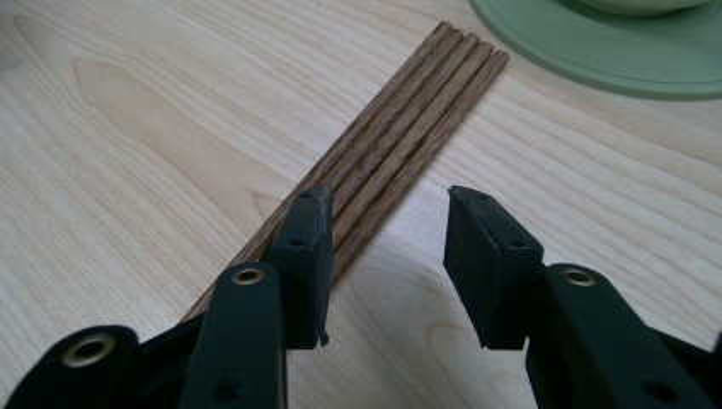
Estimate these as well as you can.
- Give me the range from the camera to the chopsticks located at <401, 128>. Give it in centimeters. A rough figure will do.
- Its depth is about 15 centimeters.
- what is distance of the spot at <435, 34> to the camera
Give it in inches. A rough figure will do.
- 7 inches or so.
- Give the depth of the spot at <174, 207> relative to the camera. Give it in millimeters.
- About 136 millimeters from the camera.
